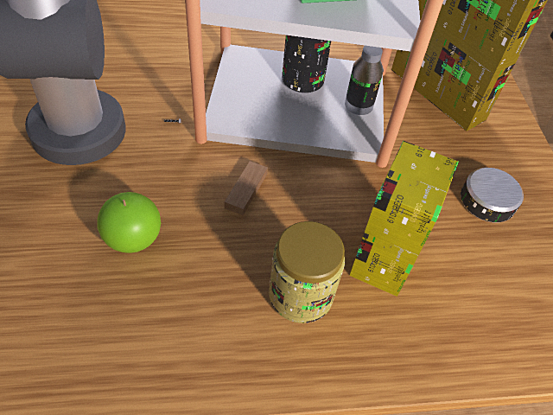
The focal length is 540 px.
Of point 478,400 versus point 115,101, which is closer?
point 478,400

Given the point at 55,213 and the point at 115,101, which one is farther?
the point at 115,101

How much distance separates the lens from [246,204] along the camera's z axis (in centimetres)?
76.5

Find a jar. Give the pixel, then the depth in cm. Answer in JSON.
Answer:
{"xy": [306, 271], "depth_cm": 58.8}

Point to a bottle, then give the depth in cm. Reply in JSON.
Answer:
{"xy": [365, 81], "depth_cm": 83.3}

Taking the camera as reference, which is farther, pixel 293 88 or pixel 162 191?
pixel 293 88

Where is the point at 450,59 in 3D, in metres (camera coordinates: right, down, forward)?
(0.283, -0.241, 0.867)

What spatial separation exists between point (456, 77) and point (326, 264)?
46.0cm

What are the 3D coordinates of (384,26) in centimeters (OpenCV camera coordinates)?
(13.8, -23.1, 68.0)

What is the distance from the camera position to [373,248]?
2.141 feet

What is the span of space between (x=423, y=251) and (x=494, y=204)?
12.7 centimetres

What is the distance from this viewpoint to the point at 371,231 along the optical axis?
63.1 centimetres

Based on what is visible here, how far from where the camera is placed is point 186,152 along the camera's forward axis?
0.83 meters

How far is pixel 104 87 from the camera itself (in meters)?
0.91

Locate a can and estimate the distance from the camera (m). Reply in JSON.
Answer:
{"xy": [492, 194], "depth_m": 0.778}

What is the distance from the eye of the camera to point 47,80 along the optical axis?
2.335ft

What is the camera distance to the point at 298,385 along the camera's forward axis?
2.053 ft

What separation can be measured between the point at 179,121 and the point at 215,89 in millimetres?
87

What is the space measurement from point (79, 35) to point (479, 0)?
556 mm

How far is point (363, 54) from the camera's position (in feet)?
2.67
